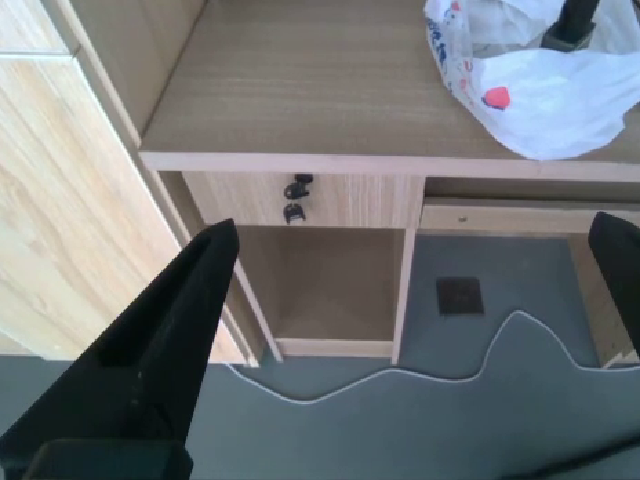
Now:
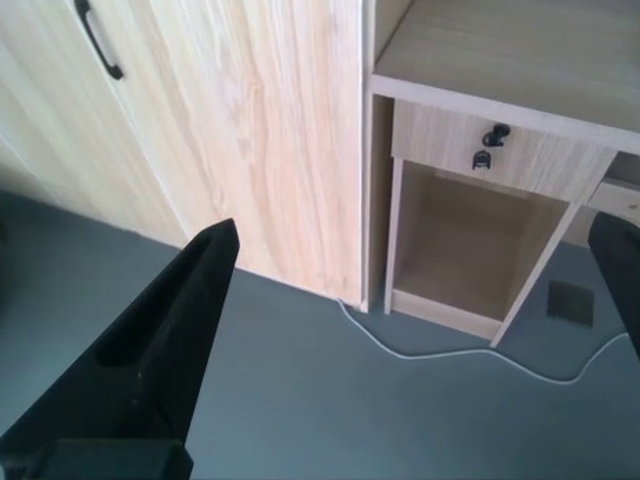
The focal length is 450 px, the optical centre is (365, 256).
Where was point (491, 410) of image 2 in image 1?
[405, 431]
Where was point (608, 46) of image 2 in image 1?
[397, 62]
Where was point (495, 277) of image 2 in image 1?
[377, 296]
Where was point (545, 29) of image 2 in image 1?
[331, 55]
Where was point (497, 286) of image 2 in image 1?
[380, 305]
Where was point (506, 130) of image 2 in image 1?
[309, 177]
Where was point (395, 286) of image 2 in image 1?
[276, 335]
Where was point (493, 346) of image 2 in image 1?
[394, 364]
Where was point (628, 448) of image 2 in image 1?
[539, 427]
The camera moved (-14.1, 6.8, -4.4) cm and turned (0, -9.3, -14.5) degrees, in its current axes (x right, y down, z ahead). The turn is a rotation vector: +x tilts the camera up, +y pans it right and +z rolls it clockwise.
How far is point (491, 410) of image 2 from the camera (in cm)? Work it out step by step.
In image 1: (405, 431)
Lens distortion: small
Without the rotation = (405, 431) rotated by (0, 9.3, 14.5) degrees = (433, 448)
Disparity in x = 433 - 491 = -58 px
Pixels from centre = 433 - 365 = 68 px
Depth = (focal length * move right - pixels from centre * move ahead) / disparity = (450 * (-14.1) - 68 * (-4.4)) / (-58) = (-6345 - (-299.2)) / (-58) = -6045.8 / (-58) = 104.2 cm
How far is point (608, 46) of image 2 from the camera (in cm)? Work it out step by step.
In image 1: (397, 62)
Lens distortion: too large to triangulate
Depth: about 61.4 cm
